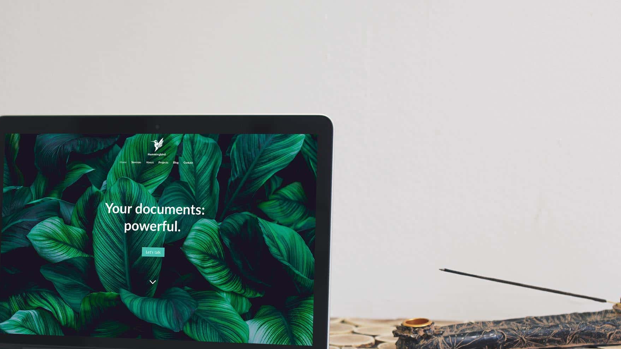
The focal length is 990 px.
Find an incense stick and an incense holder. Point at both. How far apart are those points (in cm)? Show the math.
Incense stick: at (528, 286), depth ~ 85.3 cm
Incense holder: at (564, 327), depth ~ 85.9 cm
Difference across the image ~ 4.8 cm
Depth difference = 85.9 - 85.3 = 0.6 cm
Straight-line distance = sqrt(difference across the image**2 + depth difference**2) = sqrt(4.8**2 + 0.6**2) = 4.8 cm
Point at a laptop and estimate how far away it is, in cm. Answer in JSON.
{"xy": [148, 281], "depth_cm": 83.9}
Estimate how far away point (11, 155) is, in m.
0.858
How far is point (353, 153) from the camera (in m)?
1.024
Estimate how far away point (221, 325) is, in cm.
82.8
